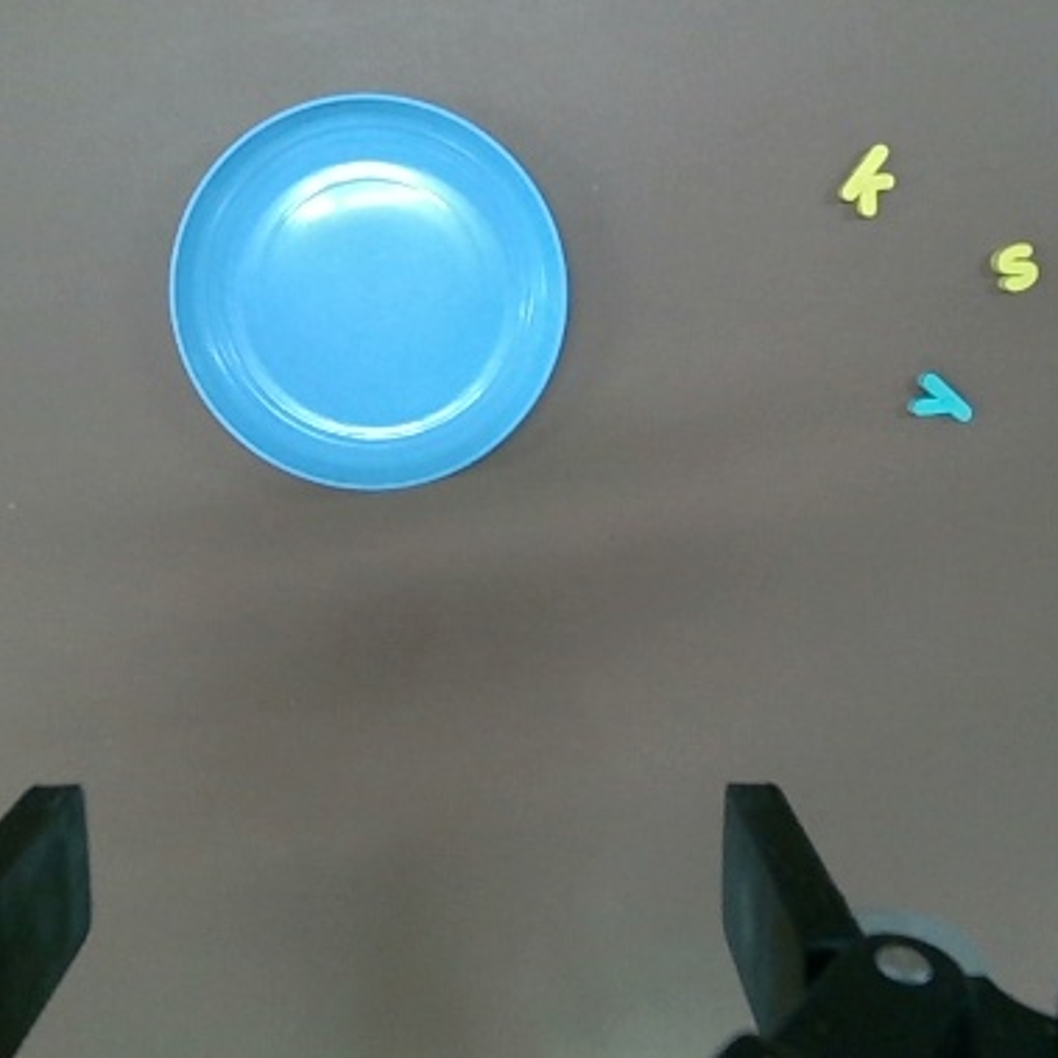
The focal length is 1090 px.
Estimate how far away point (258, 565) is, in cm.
58.5
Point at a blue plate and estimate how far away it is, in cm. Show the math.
Location: (367, 261)
Opposite edges: (171, 291), (565, 291)
Span in pixels = 565 − 171 = 394 px
Real span ≈ 19.7 cm
Depth = focal length × real span ÷ span in pixels = 1090 × 19.7 ÷ 394 = 54.5 cm
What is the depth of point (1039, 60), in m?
0.56
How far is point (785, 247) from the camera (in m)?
0.57
